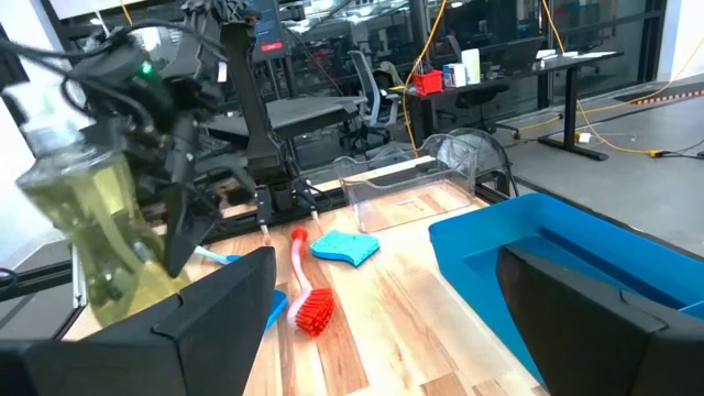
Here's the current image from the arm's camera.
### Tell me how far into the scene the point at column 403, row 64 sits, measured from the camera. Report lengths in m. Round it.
3.61 m

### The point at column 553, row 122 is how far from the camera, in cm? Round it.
377 cm

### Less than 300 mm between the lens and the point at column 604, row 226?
no

